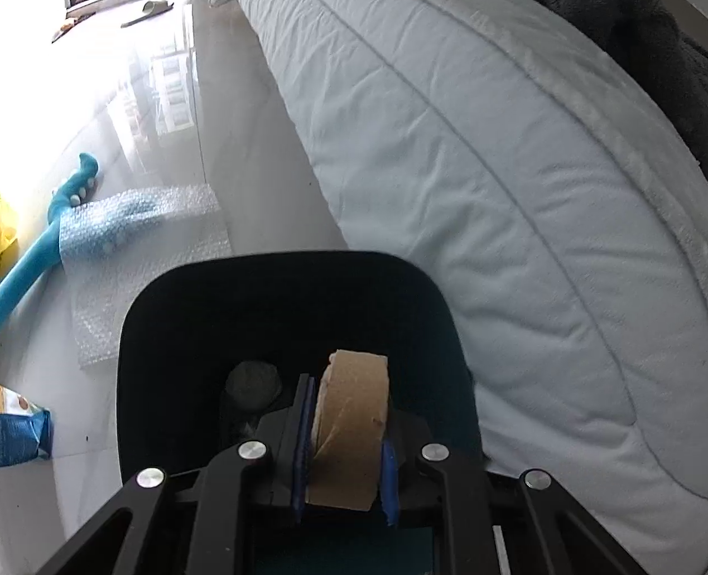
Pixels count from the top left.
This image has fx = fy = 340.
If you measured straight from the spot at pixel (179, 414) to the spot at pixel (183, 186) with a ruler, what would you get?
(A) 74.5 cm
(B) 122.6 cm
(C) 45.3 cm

C

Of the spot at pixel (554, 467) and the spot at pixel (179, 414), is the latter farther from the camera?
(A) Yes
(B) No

A

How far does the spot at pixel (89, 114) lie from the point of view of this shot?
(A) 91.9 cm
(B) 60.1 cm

B

